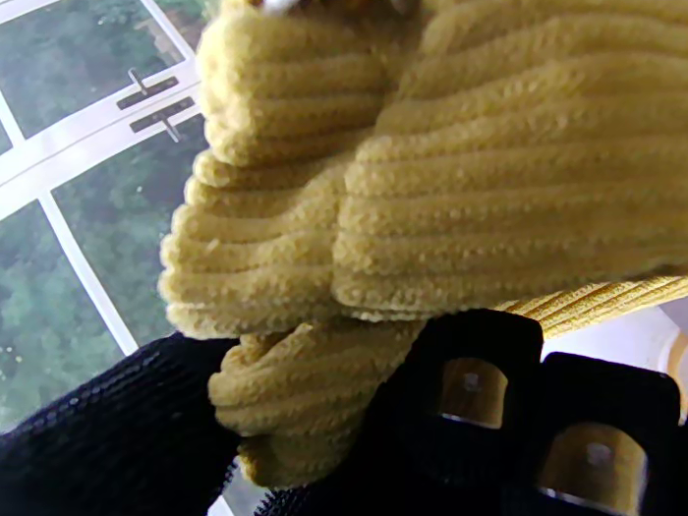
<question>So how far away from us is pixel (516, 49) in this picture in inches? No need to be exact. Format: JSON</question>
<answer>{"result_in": 3}</answer>
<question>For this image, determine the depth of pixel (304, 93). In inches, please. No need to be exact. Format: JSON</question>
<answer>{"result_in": 3}</answer>
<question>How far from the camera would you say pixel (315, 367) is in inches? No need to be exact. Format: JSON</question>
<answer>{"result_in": 4}</answer>
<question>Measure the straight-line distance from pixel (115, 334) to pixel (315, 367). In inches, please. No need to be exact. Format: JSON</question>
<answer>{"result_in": 17}</answer>
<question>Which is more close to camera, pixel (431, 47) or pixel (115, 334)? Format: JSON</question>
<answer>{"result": "pixel (431, 47)"}</answer>
